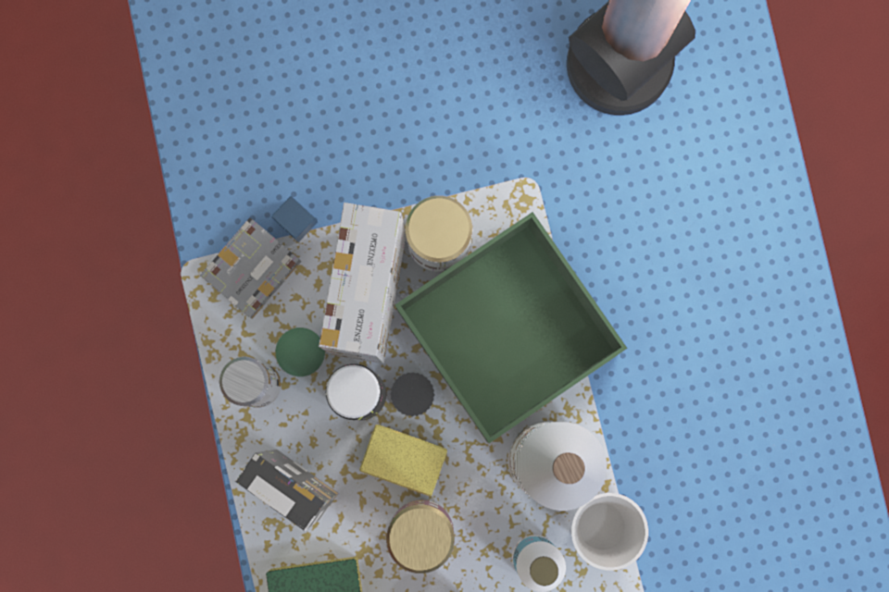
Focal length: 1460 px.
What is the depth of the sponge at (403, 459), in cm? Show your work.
Actual size ~ 8.7 cm
Edges: (367, 447), (439, 472)
Size in the image = sqrt((439 - 367)**2 + (472 - 447)**2) = 76 px
Depth = focal length * actual size / size in the image = 1460 * 8.7 / 76 = 167.1 cm
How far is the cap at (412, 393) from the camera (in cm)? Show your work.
Actual size ~ 4.9 cm
Edges: (412, 373), (412, 415)
Size in the image = 415 - 373 = 42 px
Depth = focal length * actual size / size in the image = 1460 * 4.9 / 42 = 170.3 cm
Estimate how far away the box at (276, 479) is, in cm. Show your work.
Actual size ~ 9.3 cm
Edges: (249, 460), (323, 513)
Size in the image = sqrt((323 - 249)**2 + (513 - 460)**2) = 91 px
Depth = focal length * actual size / size in the image = 1460 * 9.3 / 91 = 149.2 cm
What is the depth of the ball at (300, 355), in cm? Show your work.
Actual size ~ 5.4 cm
Edges: (300, 327), (300, 376)
Size in the image = 376 - 327 = 49 px
Depth = focal length * actual size / size in the image = 1460 * 5.4 / 49 = 160.9 cm
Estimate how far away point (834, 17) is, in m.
2.69
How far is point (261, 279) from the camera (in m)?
1.69
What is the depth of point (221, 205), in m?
1.72
